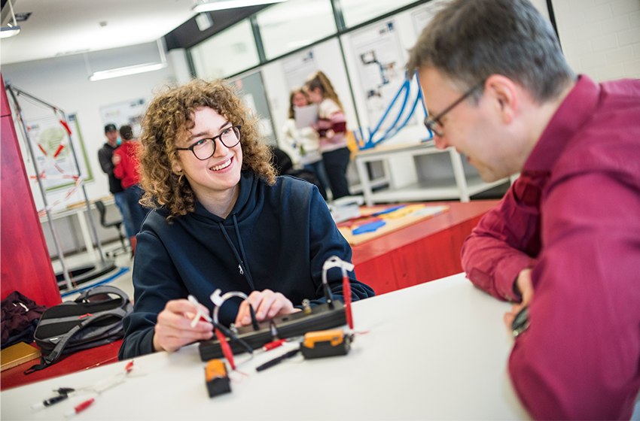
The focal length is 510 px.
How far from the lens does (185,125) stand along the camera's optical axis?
1.49 metres

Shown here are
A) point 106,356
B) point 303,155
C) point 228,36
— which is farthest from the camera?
point 228,36

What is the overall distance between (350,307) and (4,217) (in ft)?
7.56

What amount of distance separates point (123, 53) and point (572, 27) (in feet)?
26.1

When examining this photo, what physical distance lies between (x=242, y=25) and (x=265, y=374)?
8.38 metres

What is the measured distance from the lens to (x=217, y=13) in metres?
8.58

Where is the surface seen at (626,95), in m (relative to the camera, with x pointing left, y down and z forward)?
(-0.41, -0.16, 0.69)

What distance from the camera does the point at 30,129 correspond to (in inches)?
341

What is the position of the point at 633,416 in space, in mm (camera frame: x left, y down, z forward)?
(-436, 286, 711)

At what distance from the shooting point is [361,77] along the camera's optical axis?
22.4ft

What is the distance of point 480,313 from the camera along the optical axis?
95cm

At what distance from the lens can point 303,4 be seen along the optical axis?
729cm

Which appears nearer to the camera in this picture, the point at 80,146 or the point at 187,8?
the point at 187,8

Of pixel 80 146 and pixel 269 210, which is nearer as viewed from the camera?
pixel 269 210

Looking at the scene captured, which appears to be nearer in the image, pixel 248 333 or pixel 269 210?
pixel 248 333

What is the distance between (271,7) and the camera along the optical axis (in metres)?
7.81

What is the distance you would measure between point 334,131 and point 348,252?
3.96 meters

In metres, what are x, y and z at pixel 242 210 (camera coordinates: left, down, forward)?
(0.23, 0.00, 1.54)

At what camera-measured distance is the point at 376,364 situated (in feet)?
2.81

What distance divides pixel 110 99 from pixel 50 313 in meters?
8.10

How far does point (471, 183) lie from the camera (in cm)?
545

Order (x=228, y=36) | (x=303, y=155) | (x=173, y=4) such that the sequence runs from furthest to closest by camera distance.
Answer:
(x=228, y=36) > (x=173, y=4) > (x=303, y=155)

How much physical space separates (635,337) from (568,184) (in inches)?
7.4
